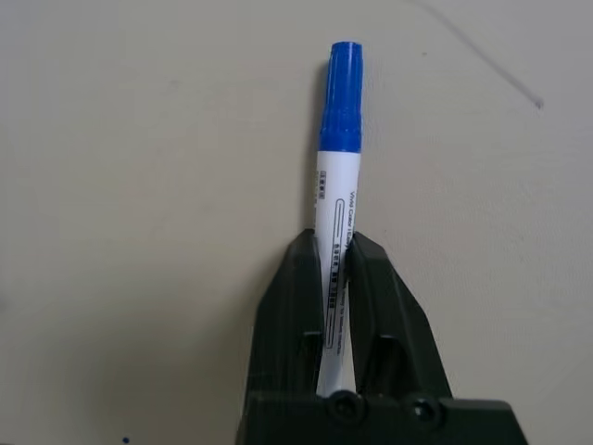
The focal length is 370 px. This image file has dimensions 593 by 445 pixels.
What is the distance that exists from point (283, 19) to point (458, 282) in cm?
10.7

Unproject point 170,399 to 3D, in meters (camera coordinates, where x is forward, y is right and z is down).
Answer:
(0.142, -0.049, 0.069)

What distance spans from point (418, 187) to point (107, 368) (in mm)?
135

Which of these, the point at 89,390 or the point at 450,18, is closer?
the point at 450,18

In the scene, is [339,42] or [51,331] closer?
[339,42]

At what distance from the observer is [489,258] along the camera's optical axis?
126 mm

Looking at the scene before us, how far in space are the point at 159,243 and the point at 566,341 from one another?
5.93 inches

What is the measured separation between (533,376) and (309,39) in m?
0.143

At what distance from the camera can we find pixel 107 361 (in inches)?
5.51

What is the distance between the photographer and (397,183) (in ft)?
0.405

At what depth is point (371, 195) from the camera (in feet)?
0.408

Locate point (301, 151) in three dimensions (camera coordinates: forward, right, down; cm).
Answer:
(12.6, 0.2, -2.5)

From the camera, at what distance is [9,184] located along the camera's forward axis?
0.131 metres

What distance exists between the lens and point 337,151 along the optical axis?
112 millimetres

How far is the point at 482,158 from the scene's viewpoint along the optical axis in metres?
0.121

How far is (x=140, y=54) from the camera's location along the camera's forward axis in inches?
4.88

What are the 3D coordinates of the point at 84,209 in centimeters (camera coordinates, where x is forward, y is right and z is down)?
(13.3, -7.7, -0.5)

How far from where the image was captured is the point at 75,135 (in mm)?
129

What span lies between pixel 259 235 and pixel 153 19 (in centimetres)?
8.2

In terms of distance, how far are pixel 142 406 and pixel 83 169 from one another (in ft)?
0.309
